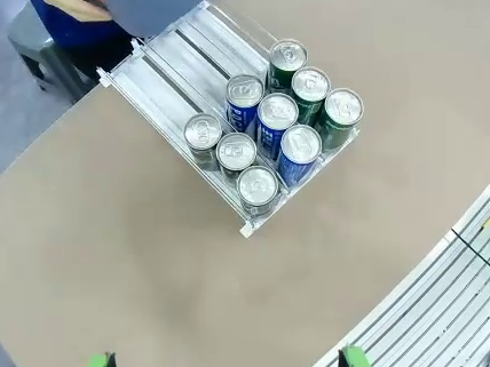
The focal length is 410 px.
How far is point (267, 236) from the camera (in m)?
0.633
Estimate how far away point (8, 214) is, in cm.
65.9
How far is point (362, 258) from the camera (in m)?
0.622
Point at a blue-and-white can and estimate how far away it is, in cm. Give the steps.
Pixel: (301, 140)
Endpoints: (281, 146), (313, 164)
Size in pixels = sqrt((313 - 281)^2 + (164 - 146)^2) = 37 px
Actual size: about 4.6 cm
Depth = focal length * actual size / size in pixels = 410 * 4.6 / 37 = 51.0 cm
